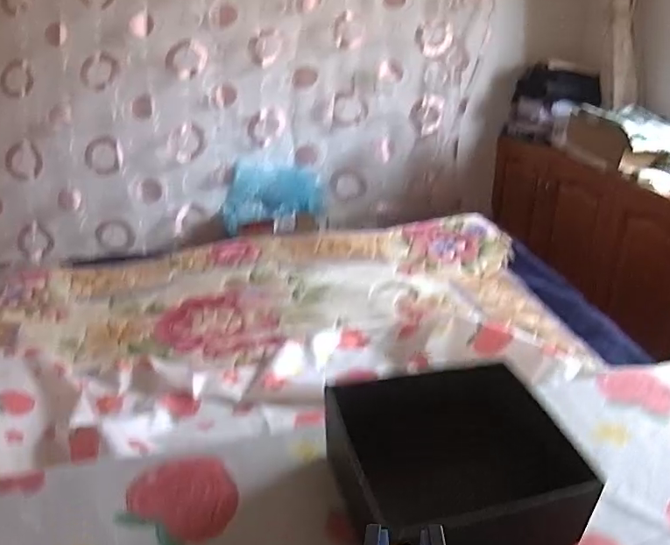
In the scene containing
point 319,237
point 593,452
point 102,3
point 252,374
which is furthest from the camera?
point 102,3

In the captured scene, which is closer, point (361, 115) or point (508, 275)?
point (508, 275)

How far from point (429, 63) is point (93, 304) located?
155.7cm

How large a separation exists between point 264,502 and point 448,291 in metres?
0.989

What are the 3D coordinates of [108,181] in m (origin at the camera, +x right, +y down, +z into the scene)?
(-0.861, -0.383, 1.926)

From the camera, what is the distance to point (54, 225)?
1.914 metres

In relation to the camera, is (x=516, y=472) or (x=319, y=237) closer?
(x=516, y=472)

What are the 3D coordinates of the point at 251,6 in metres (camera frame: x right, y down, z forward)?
(-0.331, -1.015, 1.844)

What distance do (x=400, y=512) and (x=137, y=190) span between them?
1.918 m

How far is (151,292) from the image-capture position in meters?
1.255

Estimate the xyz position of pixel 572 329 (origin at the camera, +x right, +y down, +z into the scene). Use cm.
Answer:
(50.9, 10.9, 108.0)

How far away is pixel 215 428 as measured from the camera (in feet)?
2.546

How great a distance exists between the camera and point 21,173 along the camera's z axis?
1.801 metres

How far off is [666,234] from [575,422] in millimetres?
1353

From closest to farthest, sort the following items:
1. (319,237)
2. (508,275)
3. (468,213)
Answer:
(508,275) < (319,237) < (468,213)

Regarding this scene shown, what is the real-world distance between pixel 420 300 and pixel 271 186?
42.29 inches

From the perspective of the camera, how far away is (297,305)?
117.4cm

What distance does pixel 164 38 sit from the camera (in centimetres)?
179.5

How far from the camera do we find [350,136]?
6.990 feet

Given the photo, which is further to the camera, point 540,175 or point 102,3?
point 540,175

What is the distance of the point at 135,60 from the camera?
5.880 feet

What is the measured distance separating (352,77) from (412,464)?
193.1cm

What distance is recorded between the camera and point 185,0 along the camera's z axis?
1761 mm
